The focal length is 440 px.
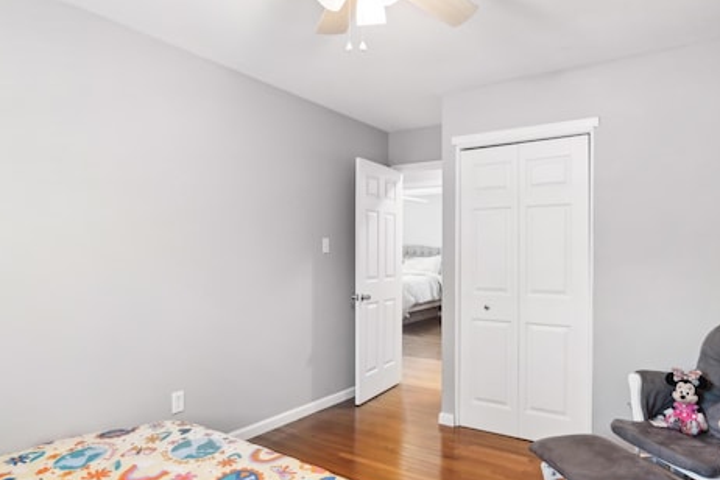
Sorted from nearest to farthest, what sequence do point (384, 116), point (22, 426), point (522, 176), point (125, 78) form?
1. point (22, 426)
2. point (125, 78)
3. point (522, 176)
4. point (384, 116)

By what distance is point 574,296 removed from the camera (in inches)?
115

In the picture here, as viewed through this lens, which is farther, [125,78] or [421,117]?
[421,117]

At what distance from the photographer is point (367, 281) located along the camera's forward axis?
12.9ft

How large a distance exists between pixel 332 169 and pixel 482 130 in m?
1.34

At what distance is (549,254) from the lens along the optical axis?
300 centimetres

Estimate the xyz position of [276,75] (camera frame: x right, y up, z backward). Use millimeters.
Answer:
(-580, 1158, -3226)

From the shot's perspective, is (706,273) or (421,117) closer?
(706,273)

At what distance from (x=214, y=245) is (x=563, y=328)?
2408 millimetres

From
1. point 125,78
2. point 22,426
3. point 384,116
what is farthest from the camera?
point 384,116

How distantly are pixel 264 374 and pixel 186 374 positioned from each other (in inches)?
25.1

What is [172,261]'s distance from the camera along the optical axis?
2.75 metres

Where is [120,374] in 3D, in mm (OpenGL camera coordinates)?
(-1297, -739, -2485)

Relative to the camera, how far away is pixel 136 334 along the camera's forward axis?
2.56 meters

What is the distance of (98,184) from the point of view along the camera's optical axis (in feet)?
7.98

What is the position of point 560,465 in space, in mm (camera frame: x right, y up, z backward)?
(911, -1023, -1931)

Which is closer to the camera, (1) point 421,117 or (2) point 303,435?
(2) point 303,435

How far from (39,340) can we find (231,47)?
1.91 meters

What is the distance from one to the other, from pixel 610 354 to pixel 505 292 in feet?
2.55

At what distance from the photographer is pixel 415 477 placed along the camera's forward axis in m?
2.56

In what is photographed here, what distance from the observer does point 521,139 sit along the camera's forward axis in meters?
3.11

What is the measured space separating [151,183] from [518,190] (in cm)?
237

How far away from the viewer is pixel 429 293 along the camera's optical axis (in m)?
7.49
